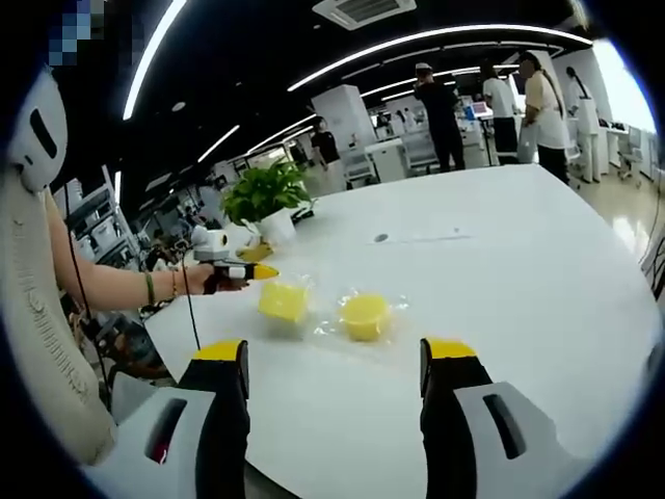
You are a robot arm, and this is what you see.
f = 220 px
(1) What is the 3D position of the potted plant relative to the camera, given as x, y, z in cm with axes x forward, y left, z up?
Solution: (76.9, 25.3, 19.5)
